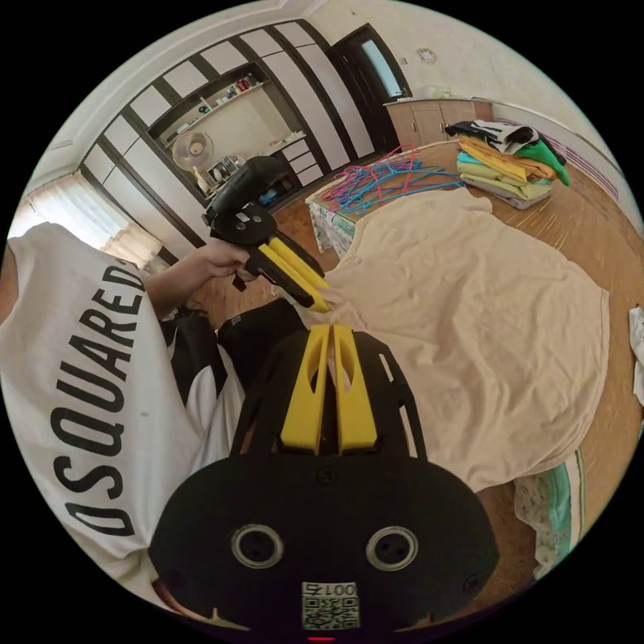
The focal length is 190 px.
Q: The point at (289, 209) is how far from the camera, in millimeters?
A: 2208 millimeters
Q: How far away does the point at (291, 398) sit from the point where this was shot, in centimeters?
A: 7.2 centimeters
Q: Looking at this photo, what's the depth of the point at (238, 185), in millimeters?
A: 143 millimeters
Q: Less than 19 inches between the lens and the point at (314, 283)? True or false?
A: true
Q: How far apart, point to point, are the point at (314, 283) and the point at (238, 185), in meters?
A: 0.131 meters
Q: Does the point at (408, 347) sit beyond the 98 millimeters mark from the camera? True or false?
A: true
